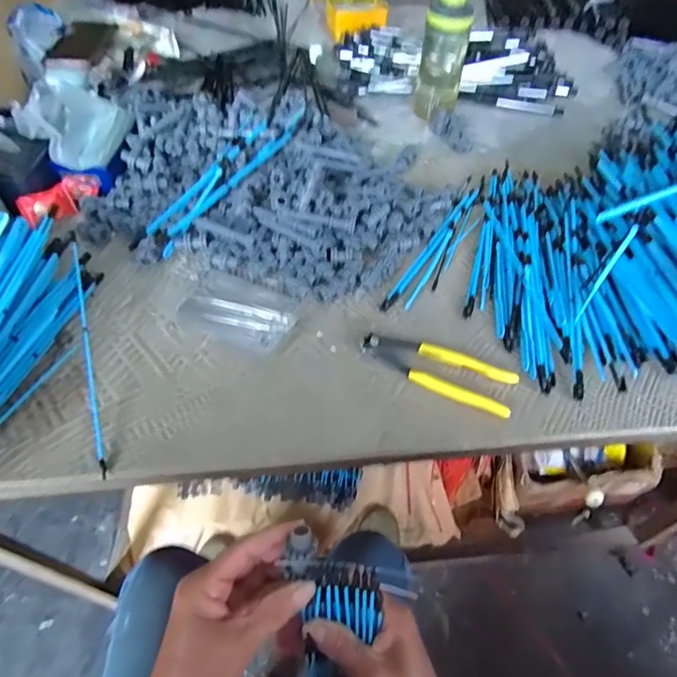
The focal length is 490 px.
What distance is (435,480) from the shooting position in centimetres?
101.7

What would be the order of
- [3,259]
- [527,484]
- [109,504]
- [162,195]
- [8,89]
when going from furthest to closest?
[109,504], [527,484], [8,89], [162,195], [3,259]

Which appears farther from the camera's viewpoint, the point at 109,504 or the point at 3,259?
the point at 109,504

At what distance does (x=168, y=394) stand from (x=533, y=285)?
1.357ft

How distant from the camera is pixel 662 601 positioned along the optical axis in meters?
1.02

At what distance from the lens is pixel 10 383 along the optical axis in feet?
1.59

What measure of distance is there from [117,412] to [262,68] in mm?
645

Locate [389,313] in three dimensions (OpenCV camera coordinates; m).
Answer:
(0.060, -0.029, 0.564)

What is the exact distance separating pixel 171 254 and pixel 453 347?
34.8 centimetres

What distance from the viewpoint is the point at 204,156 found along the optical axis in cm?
69.2

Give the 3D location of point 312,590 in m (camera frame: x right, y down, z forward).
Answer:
(-0.016, 0.171, 0.344)

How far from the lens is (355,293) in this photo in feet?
1.87

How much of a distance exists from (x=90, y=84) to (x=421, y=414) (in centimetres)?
69.4

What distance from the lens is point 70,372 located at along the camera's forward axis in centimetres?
51.6

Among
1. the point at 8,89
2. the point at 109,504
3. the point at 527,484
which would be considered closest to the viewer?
the point at 8,89

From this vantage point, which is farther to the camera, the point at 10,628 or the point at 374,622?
the point at 10,628

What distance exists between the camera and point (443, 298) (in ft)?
1.89

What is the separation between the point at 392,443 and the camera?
0.47 meters

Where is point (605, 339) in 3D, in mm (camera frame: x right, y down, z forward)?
(288, 1, 506)

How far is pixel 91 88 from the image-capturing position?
0.76m

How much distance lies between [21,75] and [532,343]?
809 millimetres

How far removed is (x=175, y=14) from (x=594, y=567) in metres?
1.44

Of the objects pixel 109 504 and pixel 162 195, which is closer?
pixel 162 195
